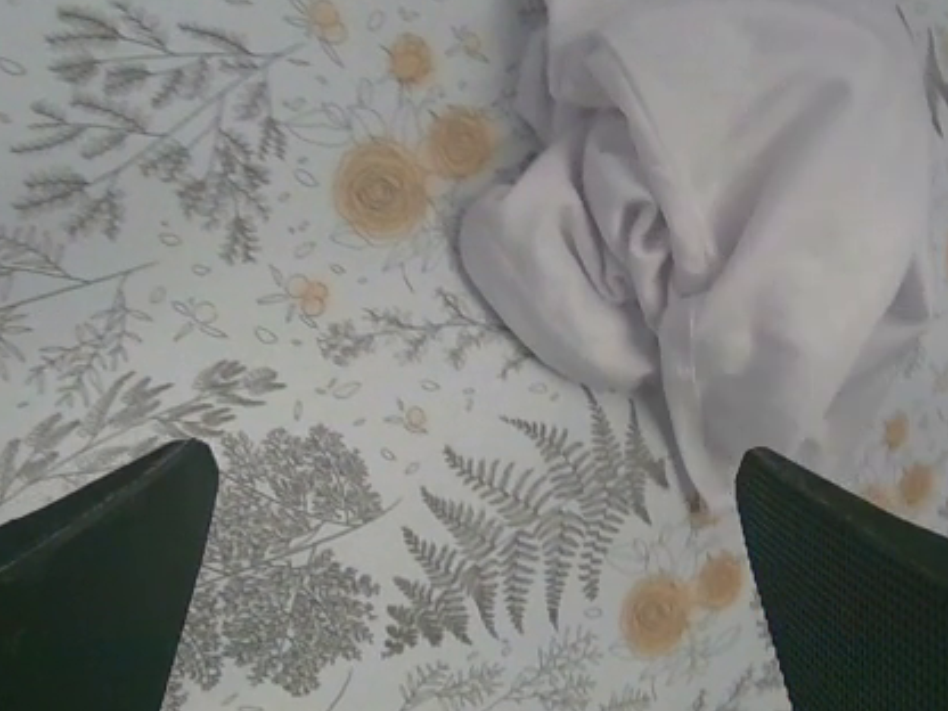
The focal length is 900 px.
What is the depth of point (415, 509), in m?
0.37
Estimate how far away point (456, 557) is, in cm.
38.1
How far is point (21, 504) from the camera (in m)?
0.31
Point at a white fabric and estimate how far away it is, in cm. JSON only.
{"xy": [709, 233], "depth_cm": 35.4}
